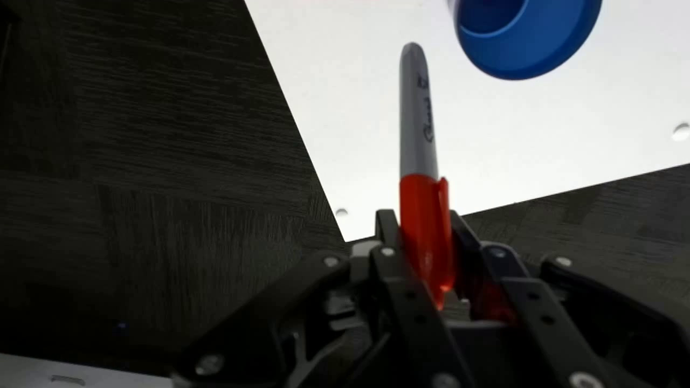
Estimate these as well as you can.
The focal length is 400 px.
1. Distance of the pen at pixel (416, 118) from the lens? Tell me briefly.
Approximately 17.2 cm.
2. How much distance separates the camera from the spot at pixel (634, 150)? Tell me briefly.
Somewhere near 34.2 cm.
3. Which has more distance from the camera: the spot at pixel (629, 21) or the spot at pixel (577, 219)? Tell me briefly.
The spot at pixel (577, 219).
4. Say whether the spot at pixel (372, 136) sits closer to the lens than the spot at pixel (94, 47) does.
yes
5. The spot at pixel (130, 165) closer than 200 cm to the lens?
yes
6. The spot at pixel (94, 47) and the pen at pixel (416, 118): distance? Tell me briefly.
~101.4 cm
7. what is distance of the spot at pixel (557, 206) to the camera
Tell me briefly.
It's 110.8 cm away.
